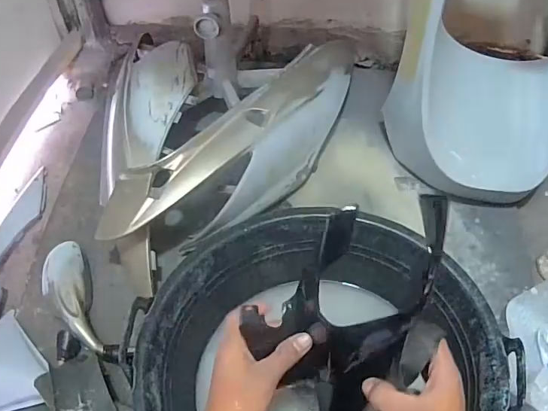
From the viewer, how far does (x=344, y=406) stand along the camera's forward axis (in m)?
0.410

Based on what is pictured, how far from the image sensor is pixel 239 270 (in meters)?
0.664

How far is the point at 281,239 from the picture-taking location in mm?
692

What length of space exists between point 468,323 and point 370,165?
0.453 metres

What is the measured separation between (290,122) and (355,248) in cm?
29.0

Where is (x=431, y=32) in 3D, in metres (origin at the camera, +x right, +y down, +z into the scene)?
(0.264, -0.299, 0.723)

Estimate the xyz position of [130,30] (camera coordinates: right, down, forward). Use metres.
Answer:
(-0.404, -0.490, 1.192)

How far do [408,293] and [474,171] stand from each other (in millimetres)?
304

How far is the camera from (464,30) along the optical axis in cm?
106.6

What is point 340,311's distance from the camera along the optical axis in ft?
2.253

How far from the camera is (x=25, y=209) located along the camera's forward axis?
91.5 centimetres

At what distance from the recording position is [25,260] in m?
0.846

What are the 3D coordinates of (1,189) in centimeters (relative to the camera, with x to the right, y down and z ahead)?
(-64.2, -4.5, 95.6)

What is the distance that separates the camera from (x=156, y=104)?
0.843 metres

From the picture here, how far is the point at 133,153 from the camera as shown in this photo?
0.789m
